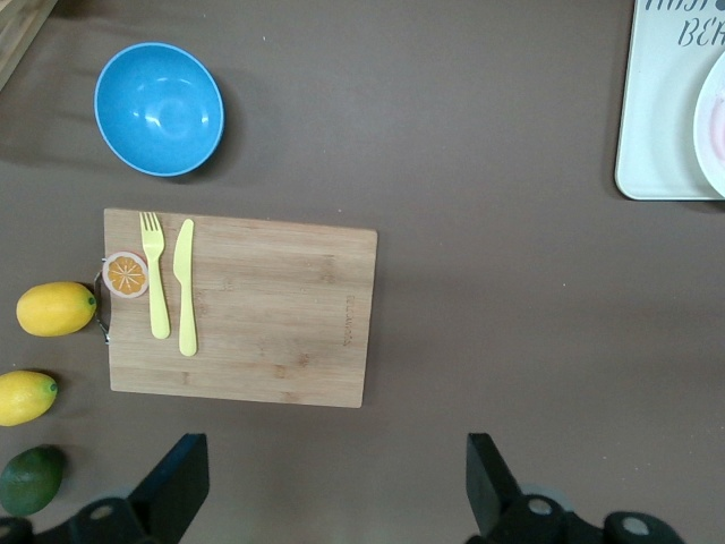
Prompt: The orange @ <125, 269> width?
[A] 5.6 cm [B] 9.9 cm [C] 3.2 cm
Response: [A] 5.6 cm

